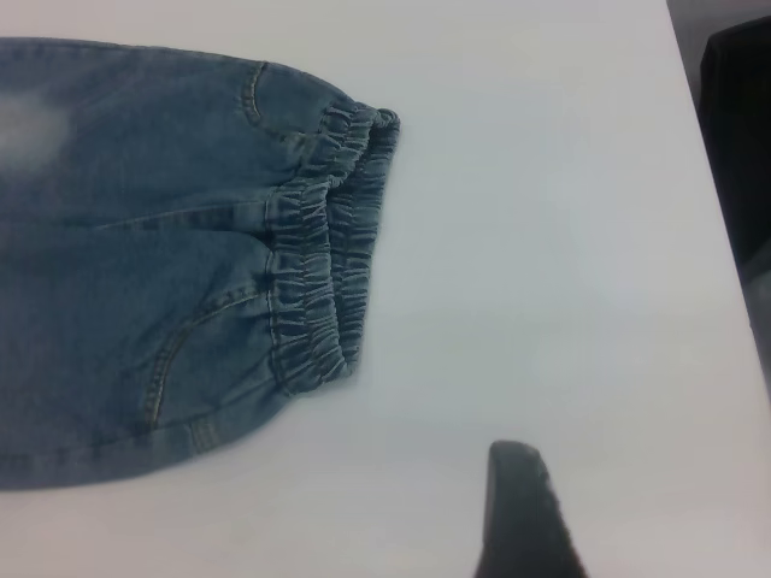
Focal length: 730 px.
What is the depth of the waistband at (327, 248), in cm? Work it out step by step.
Actual size ≈ 6.8 cm
Edges: (275, 239), (371, 256)
Apparent size = √((371 − 275)² + (256 − 239)²) = 97 px
Depth = focal length × actual size ÷ apparent size = 730 × 6.8 ÷ 97 = 51.2 cm
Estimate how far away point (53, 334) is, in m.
0.478
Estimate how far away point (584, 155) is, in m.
0.551
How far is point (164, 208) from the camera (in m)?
0.535
